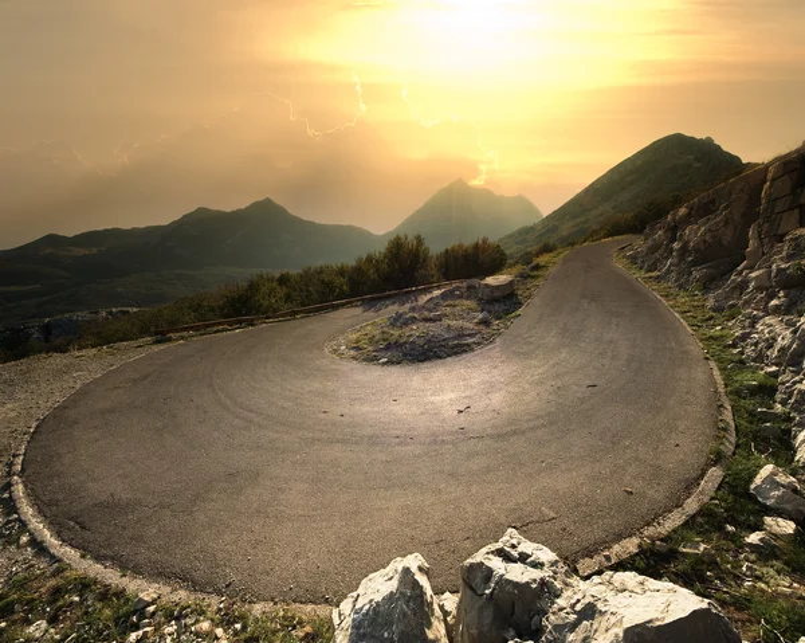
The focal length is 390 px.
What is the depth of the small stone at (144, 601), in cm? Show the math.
Endpoints: (132, 606), (160, 594)
True span ≈ 38.3 cm
Apparent span = √((160 − 132)² + (606 − 594)²) = 30 px
Depth = focal length × true span ÷ apparent span = 390 × 38.3 ÷ 30 = 497.9 cm
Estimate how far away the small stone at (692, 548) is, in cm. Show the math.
Endpoints: (679, 546), (709, 549)
True span ≈ 38.9 cm
Apparent span = √((709 − 679)² + (549 − 546)²) = 30 px
Depth = focal length × true span ÷ apparent span = 390 × 38.9 ÷ 30 = 505.7 cm
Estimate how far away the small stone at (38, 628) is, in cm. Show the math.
Endpoints: (27, 636), (47, 622)
True span ≈ 29.4 cm
Apparent span = √((47 − 27)² + (636 − 622)²) = 24 px
Depth = focal length × true span ÷ apparent span = 390 × 29.4 ÷ 24 = 477.8 cm
